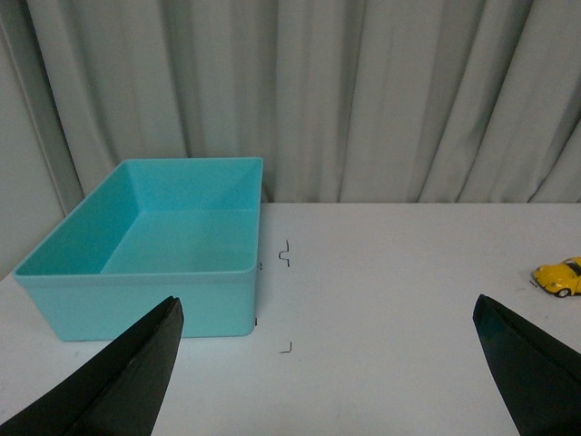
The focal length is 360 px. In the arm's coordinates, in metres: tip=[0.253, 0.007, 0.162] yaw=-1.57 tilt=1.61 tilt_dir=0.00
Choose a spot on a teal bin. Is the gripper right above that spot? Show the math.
Teal bin: pixel (137, 304)
Where the gripper would land: below the picture
Error right in the picture ≈ -0.165 m
Error up in the picture ≈ 0.220 m
Picture right, in the arm's axes = (cos(yaw), sin(yaw)) = (cos(-1.57), sin(-1.57)) = (0.001, -1.000)
Picture up, in the arm's axes = (-sin(yaw), cos(yaw)) = (1.000, 0.001)
Move = error right * picture right + error up * picture up = -0.165 * (0.001, -1.000) + 0.220 * (1.000, 0.001) = (0.220, 0.165) m
Goal = tip + move = (0.253, 0.007) + (0.220, 0.165) = (0.473, 0.172) m
Distance to move = sqrt(0.220^2 + 0.165^2) = 0.275 m
Lined up (within 0.02 m)? 0.275 >= 0.02, so no
